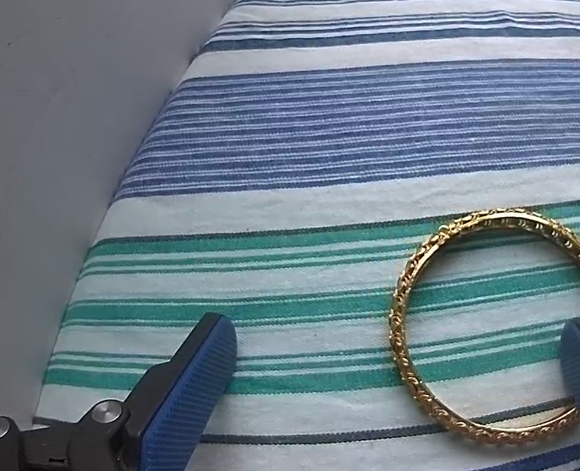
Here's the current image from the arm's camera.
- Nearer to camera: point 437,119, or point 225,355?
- Point 225,355
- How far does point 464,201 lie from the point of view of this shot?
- 125mm
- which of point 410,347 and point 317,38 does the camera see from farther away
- Point 317,38
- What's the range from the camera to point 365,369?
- 111mm
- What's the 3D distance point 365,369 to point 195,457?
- 54mm
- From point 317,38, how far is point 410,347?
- 125mm
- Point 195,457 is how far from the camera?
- 110mm
